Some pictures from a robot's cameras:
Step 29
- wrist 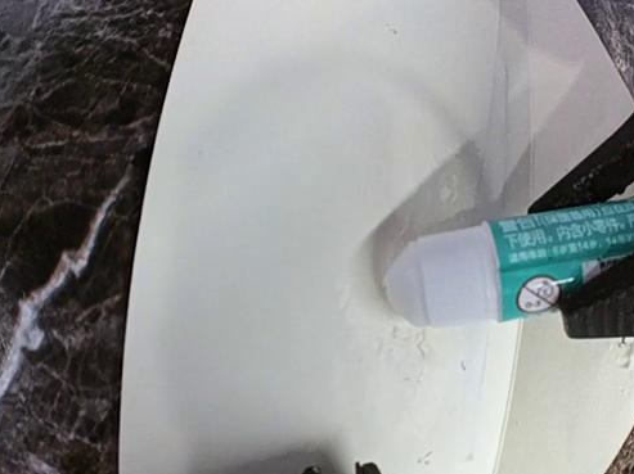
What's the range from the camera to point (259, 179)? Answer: It's roughly 9.2 centimeters from the lens.
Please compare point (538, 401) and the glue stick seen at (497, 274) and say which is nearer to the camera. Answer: That's the glue stick seen at (497, 274).
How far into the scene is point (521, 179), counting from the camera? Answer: 12.7 centimeters or so.
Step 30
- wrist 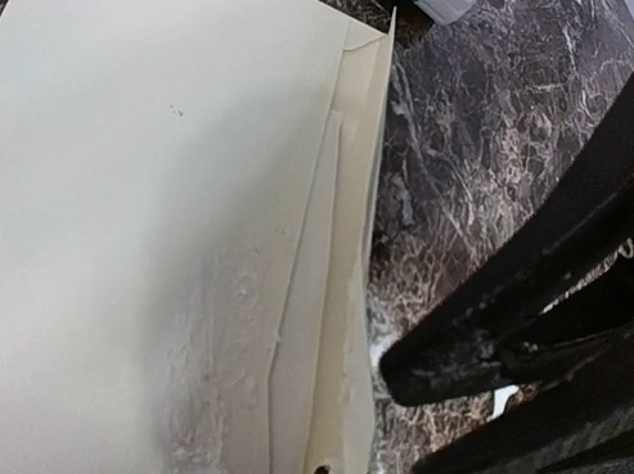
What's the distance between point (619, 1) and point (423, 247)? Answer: About 38.7 centimeters.
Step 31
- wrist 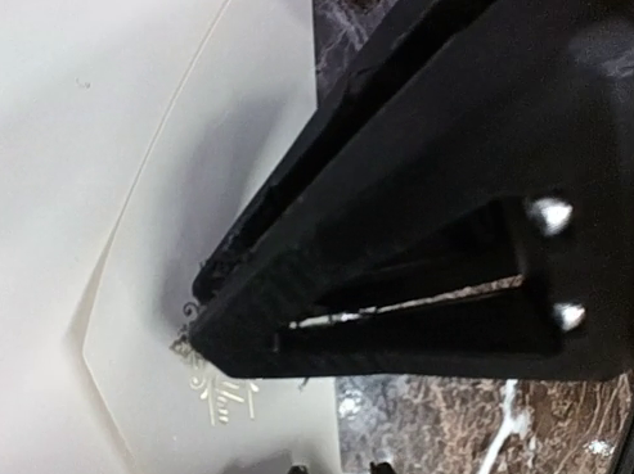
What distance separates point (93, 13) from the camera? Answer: Somewhere near 9.1 centimeters.
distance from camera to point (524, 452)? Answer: Somewhere near 13.8 centimeters.
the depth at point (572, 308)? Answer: Estimated at 5.8 centimeters.
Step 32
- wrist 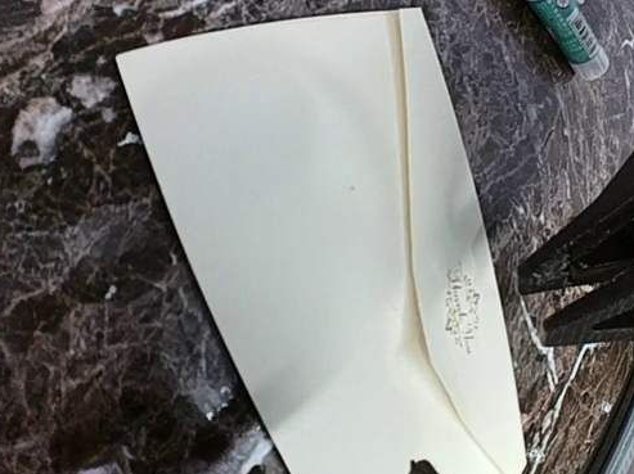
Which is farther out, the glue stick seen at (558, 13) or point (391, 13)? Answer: My answer is the glue stick seen at (558, 13).
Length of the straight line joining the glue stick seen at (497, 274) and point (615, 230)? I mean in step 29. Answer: Roughly 2.8 centimeters.
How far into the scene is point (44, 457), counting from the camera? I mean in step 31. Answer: 7.1 centimeters or so.
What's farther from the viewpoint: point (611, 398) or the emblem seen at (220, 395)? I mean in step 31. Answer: Point (611, 398) is more distant.
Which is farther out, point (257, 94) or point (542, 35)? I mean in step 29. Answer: I think point (542, 35).
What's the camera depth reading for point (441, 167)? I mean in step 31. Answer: The depth is 4.6 centimeters.
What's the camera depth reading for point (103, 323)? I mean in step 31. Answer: 8.2 centimeters.
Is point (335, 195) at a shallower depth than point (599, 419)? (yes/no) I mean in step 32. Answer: Yes.
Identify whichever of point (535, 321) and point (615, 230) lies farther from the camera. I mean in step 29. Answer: Point (535, 321), I'd say.
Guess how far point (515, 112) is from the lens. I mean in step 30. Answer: Roughly 17.3 centimeters.
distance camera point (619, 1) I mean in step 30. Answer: Maybe 31.3 centimeters.
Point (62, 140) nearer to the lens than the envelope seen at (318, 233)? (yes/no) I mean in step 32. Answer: Yes.
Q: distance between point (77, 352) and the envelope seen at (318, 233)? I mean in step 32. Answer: That's roughly 7.1 centimeters.
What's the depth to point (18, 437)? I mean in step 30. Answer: About 7.2 centimeters.
